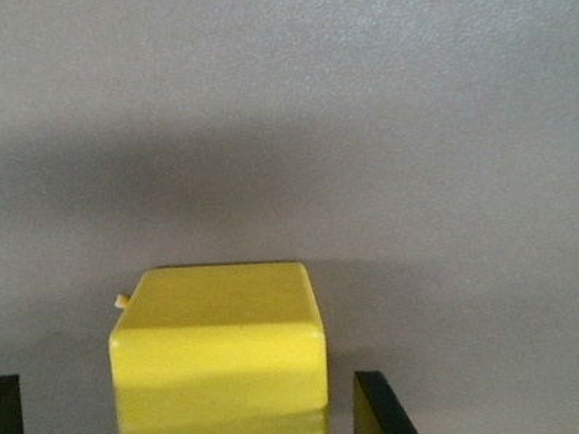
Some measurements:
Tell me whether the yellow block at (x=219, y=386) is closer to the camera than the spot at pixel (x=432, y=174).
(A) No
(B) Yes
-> B
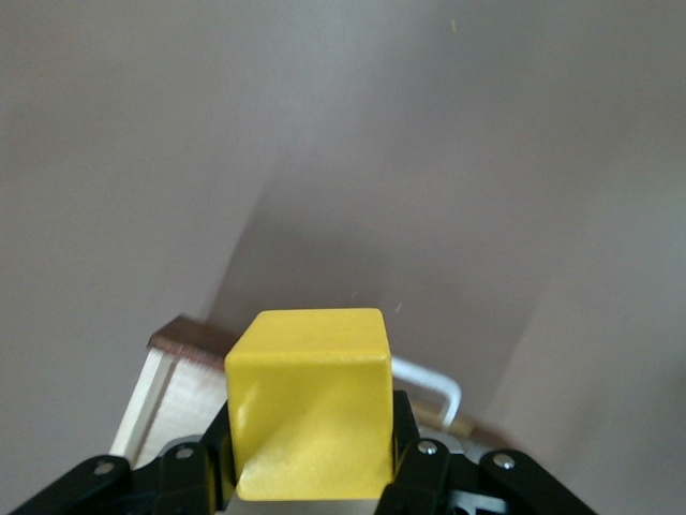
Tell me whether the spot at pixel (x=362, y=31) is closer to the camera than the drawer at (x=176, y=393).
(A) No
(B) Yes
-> A
